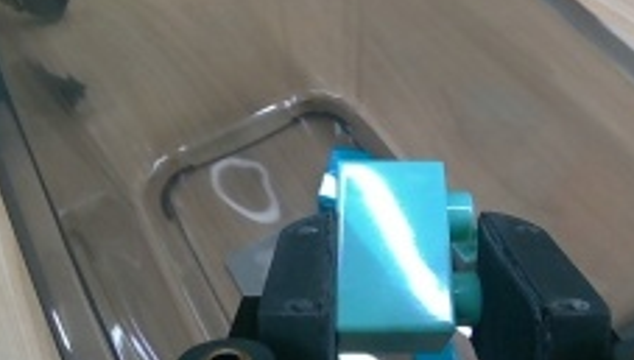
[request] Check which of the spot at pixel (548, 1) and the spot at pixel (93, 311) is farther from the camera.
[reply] The spot at pixel (548, 1).
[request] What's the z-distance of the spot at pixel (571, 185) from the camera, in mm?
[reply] About 205 millimeters.
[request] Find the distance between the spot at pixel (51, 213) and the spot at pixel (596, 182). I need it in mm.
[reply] About 160 millimeters.
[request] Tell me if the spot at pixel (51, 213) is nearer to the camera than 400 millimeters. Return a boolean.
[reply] True
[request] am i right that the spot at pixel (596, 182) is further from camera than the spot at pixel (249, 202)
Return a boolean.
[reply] False
